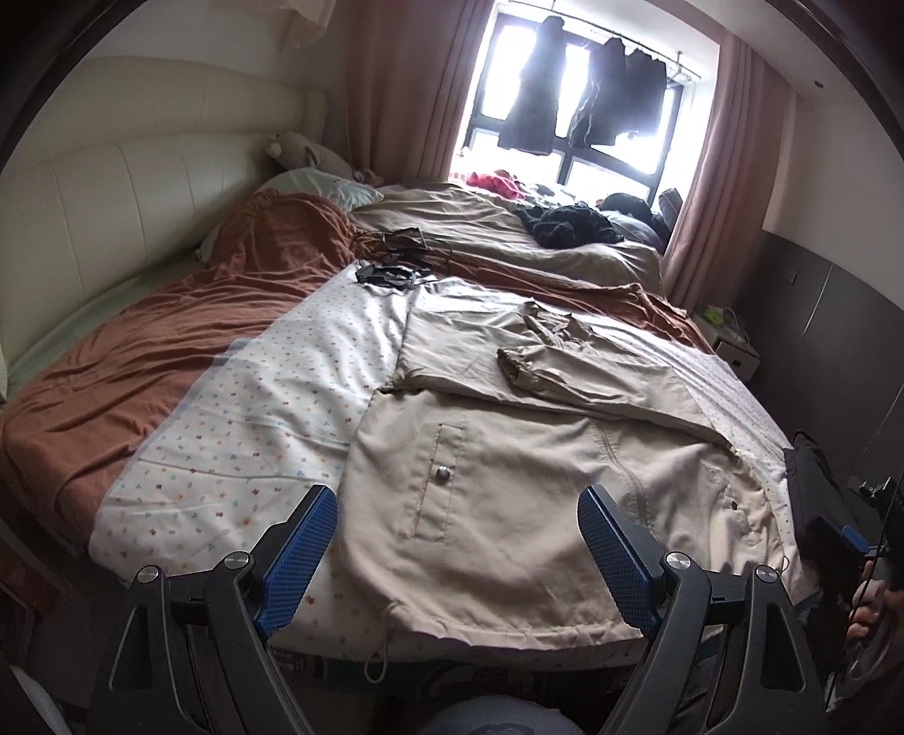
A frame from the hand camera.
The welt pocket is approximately 43 millimetres in width.
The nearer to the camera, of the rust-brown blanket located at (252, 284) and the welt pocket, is the welt pocket.
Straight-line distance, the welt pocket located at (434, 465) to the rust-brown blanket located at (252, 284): 609 millimetres.
